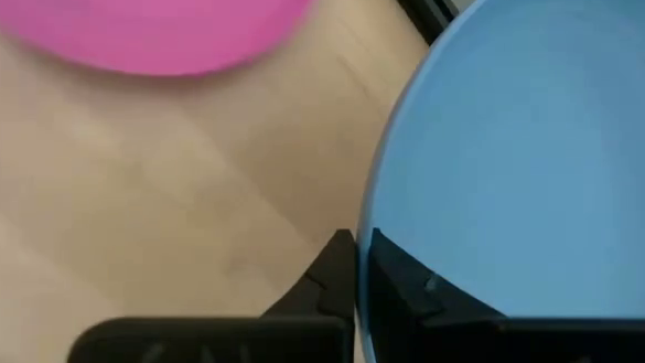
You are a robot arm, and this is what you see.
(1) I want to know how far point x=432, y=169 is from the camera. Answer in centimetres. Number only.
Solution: 11.6
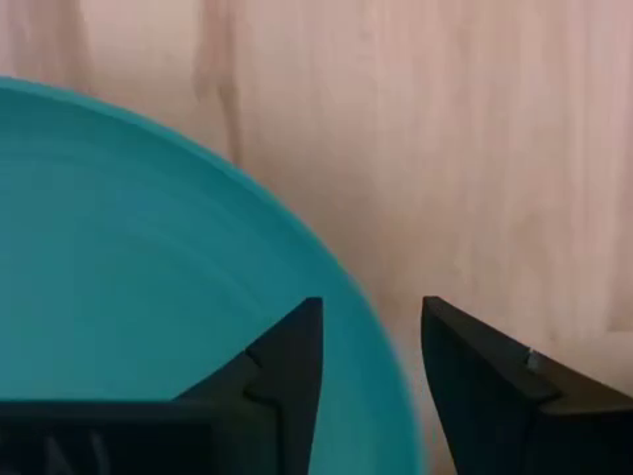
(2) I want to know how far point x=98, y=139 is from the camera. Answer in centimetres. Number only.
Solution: 14.2
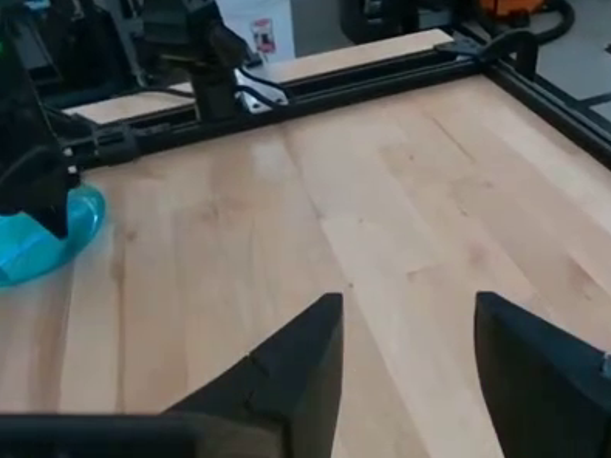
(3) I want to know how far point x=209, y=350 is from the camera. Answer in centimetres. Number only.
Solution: 39.7
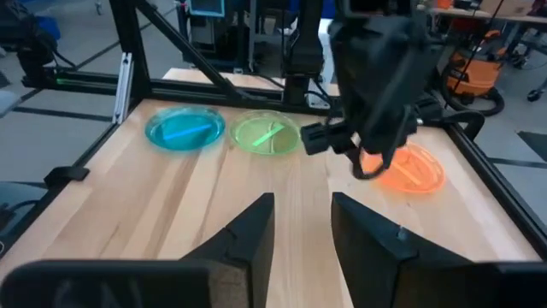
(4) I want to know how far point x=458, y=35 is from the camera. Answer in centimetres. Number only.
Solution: 266.6
